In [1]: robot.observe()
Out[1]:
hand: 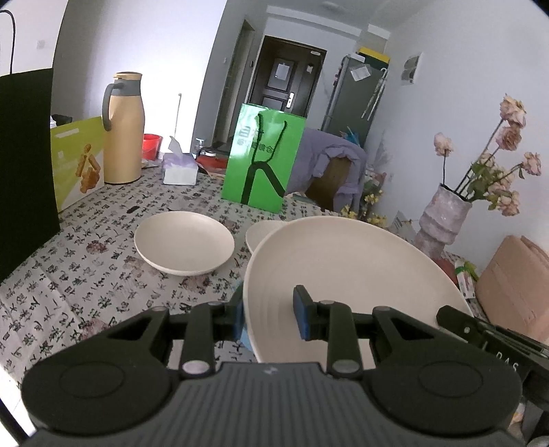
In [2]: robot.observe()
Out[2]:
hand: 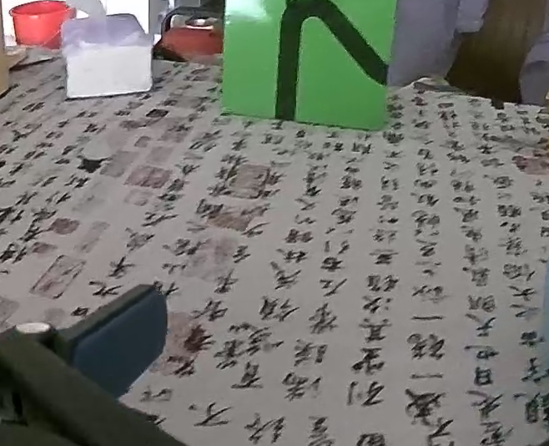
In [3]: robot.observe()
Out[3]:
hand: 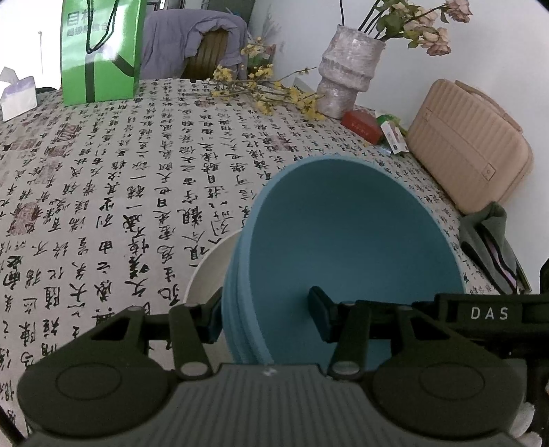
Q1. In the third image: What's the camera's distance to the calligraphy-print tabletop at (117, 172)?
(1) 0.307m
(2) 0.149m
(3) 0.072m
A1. 1

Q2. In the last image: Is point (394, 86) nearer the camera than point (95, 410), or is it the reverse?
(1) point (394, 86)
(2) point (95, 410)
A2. 2

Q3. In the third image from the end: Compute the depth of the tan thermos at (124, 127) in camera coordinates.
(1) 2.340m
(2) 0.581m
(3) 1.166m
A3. 2

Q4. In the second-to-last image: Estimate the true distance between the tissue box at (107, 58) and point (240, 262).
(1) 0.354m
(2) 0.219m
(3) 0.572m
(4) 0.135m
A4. 1

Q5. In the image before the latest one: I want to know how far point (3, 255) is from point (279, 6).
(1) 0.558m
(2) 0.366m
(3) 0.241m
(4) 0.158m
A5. 2

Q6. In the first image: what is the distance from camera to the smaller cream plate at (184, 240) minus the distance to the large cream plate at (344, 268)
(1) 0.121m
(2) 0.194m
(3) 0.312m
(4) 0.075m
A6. 3

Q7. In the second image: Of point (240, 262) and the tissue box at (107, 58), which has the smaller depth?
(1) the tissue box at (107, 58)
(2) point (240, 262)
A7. 2

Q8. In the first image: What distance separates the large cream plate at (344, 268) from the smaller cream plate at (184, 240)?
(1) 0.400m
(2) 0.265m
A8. 1

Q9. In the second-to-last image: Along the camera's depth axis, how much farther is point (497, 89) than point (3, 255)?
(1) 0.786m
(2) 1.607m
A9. 1

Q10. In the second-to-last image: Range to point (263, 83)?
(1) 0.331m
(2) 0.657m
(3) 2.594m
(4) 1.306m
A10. 2

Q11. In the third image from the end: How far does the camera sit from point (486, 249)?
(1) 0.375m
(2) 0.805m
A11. 2

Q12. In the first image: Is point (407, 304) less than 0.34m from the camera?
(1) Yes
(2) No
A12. 1

